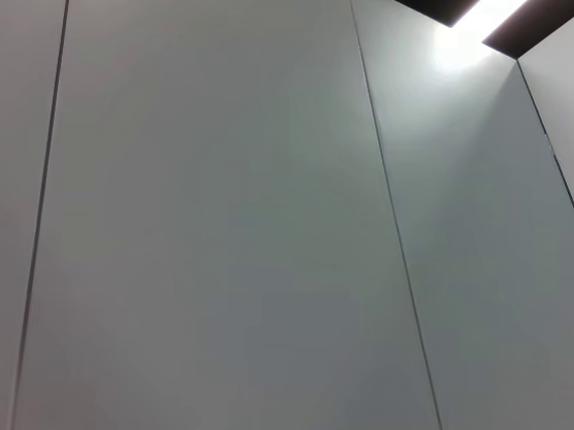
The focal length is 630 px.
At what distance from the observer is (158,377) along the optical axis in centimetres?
51.5

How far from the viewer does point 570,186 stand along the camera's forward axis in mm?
1036

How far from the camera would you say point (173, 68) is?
66.7 centimetres

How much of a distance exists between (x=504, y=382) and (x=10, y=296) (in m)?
0.543

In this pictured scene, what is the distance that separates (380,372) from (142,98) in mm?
365

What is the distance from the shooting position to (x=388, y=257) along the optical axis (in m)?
0.721

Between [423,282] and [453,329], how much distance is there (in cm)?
6.3

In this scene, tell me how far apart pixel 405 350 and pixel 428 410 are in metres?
0.065

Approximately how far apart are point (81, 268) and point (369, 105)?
1.487 feet

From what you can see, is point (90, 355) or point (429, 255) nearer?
point (90, 355)

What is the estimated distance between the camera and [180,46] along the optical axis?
0.686 m

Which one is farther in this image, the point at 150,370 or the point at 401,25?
the point at 401,25

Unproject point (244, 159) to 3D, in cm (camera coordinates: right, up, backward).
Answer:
(-4.5, 5.9, -66.5)

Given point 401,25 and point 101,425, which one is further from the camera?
point 401,25

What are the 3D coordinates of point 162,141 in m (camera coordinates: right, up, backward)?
(-0.122, 0.072, -0.617)

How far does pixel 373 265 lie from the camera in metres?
0.702

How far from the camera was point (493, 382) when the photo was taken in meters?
0.727

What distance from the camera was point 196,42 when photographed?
70.1cm

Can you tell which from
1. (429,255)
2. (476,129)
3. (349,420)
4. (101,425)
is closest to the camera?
(101,425)

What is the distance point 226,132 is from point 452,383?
36.6 cm

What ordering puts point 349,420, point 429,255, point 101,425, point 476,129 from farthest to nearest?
1. point 476,129
2. point 429,255
3. point 349,420
4. point 101,425

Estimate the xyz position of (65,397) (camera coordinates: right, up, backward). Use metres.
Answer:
(-0.165, -0.136, -0.472)

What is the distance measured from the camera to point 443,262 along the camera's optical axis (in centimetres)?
77.1
